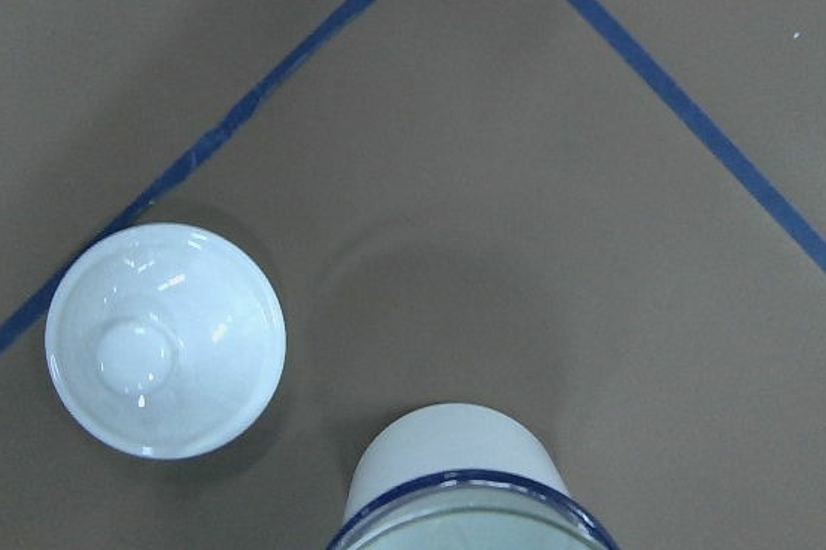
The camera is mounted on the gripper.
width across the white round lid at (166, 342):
10.2 centimeters
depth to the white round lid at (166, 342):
29.2 centimeters
